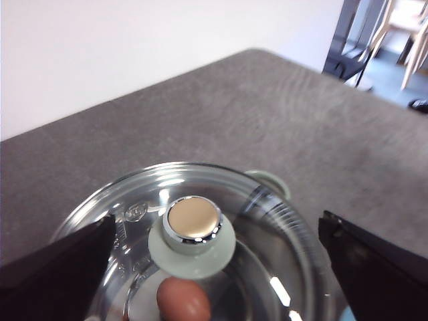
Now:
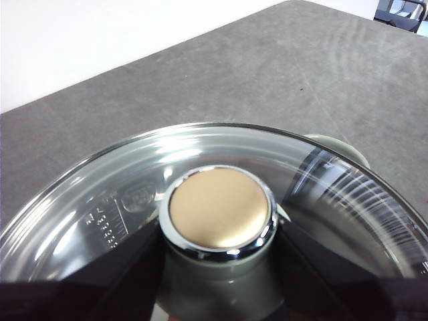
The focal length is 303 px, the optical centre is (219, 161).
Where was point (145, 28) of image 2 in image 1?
[131, 71]
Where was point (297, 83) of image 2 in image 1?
[254, 122]
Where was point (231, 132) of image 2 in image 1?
[201, 167]
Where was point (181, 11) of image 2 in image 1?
[162, 57]
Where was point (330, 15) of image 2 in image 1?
[284, 64]
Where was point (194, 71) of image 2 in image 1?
[172, 108]
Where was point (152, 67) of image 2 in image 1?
[136, 103]
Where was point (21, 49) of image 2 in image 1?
[28, 87]
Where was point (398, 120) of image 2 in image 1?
[327, 154]
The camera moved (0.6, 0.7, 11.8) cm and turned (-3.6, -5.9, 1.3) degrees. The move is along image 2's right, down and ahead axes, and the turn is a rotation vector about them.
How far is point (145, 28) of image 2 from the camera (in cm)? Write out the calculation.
Match in image 1: (131, 71)
Lens distortion: small
Corrected for the turn = (131, 71) rotated by (3.6, 5.9, -1.3) degrees = (160, 54)
Shift in y = 54 − 28 = 26 px
Pixels from centre = 54 − 161 = -107 px
Depth = (focal length × move down − pixels from centre × move ahead) / shift = (303 × 0.7 − (-107) × 11.8) / 26 = (212.1 − (-1262.6)) / 26 = 1474.7 / 26 = 56.7 cm
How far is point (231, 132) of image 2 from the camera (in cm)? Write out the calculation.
Match in image 1: (201, 167)
Lens distortion: small
Corrected for the turn = (201, 167) rotated by (3.6, 5.9, -1.3) degrees = (232, 148)
Shift in y = 148 − 132 = 16 px
Pixels from centre = 148 − 161 = -13 px
Depth = (focal length × move down − pixels from centre × move ahead) / shift = (303 × 0.7 − (-13) × 11.8) / 16 = (212.1 − (-153.4)) / 16 = 365.5 / 16 = 22.8 cm
